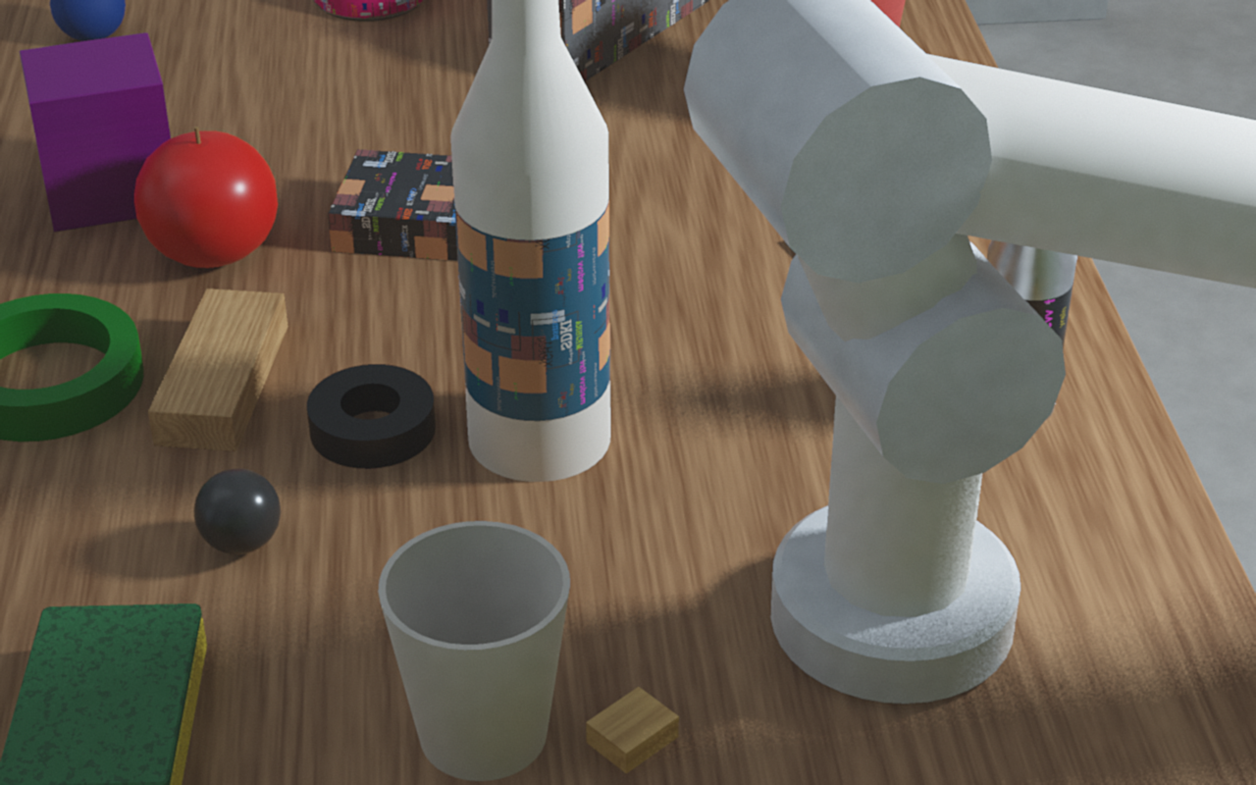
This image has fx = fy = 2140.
Input: If I'm looking through this camera, how far away is the ball seen at (x=236, y=511)?
Output: About 104.2 cm
Input: Let me check the distance from the ball seen at (x=236, y=511) to the block seen at (x=632, y=729).
Output: About 23.1 cm
Input: Tell me how far into the scene the box seen at (x=94, y=125) sits, measured from the camera.
Output: About 127.4 cm
Input: What is the distance between the camera and the block seen at (x=632, y=729)?
Output: About 95.5 cm
Input: How far from the camera would you say point (x=387, y=254) is?
Output: About 128.5 cm
Input: Give me the range from the camera to point (x=696, y=27).
Output: About 152.2 cm
Input: Okay, point (x=300, y=89) versus point (x=915, y=627): which one's closer to the camera?
Output: Point (x=915, y=627)
